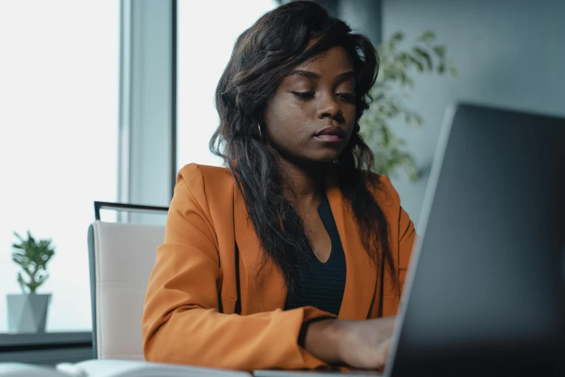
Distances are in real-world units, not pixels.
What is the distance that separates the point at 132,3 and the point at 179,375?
2199 mm

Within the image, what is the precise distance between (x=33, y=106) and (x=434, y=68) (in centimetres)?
204

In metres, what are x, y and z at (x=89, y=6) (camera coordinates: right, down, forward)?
(-0.73, -0.69, 2.22)

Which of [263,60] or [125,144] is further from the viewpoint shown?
[125,144]

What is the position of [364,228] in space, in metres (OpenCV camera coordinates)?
(0.19, 0.09, 1.33)

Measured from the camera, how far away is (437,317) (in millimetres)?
452

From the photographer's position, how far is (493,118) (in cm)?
46

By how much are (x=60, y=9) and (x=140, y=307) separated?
1380 millimetres

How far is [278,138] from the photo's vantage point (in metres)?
1.29

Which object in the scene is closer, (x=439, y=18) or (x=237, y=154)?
(x=237, y=154)

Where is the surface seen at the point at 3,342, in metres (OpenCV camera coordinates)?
(-0.79, 0.44, 1.67)

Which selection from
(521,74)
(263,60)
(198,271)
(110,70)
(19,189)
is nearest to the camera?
(198,271)

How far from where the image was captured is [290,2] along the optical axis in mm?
1372

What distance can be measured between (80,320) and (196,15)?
4.59ft

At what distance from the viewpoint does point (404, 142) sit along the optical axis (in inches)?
119

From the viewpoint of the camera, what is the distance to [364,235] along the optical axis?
1320 millimetres

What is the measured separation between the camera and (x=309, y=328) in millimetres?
671

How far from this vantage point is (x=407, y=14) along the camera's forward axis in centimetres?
323

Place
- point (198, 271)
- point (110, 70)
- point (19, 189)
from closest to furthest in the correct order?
point (198, 271) → point (19, 189) → point (110, 70)

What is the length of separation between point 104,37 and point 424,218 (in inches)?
83.2

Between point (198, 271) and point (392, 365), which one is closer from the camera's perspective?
point (392, 365)

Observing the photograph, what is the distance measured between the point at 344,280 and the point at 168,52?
158 cm

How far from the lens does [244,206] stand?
1214 mm
